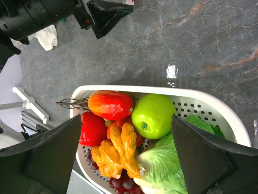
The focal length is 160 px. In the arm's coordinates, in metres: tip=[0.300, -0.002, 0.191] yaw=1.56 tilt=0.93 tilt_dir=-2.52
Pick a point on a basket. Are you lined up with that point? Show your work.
Basket: at (209, 99)
Going straight down, the gripper lands at: (186, 95)
Offset right in the image ≈ 0.054 m
Offset up in the image ≈ 0.011 m, ignoring height (the point only appears below the landing spot because of the viewpoint)
Image right, in the arm's axes = (cos(yaw), sin(yaw)) = (cos(1.56), sin(1.56)) = (0.011, 1.000)
Image up, in the arm's axes = (-sin(yaw), cos(yaw)) = (-1.000, 0.011)
Move = offset right × image right + offset up × image up = 0.054 × (0.011, 1.000) + 0.011 × (-1.000, 0.011) = (-0.010, 0.054) m
Target = tip + move = (0.300, -0.002) + (-0.010, 0.054) = (0.290, 0.052) m
Distance to move = √((-0.010)² + 0.054²) = 0.055 m
Lined up (within 0.02 m)? 0.055 ≥ 0.02, so no
